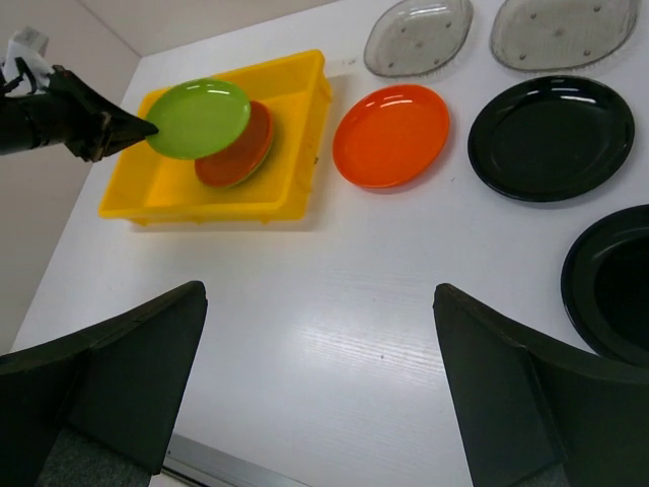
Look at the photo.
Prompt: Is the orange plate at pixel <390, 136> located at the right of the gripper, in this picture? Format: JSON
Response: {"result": true}

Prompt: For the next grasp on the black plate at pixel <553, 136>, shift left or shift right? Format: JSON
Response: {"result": "right"}

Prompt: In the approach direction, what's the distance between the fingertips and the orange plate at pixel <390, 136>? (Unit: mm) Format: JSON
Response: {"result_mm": 343}

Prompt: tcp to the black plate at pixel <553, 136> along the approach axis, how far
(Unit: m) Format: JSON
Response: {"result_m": 0.267}

